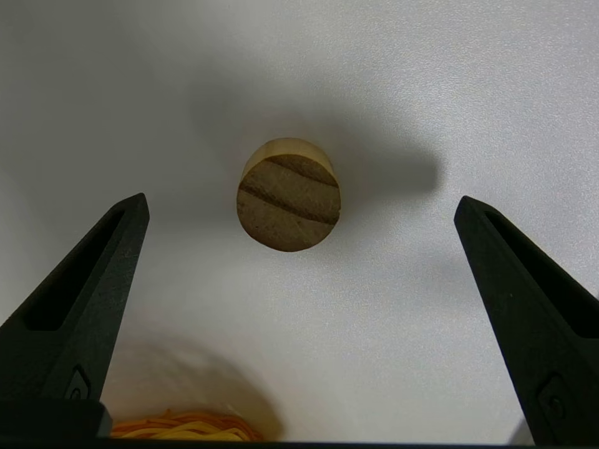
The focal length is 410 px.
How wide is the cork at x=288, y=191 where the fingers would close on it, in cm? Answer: approx. 3.0 centimetres
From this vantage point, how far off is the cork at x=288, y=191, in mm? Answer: approx. 121 millimetres
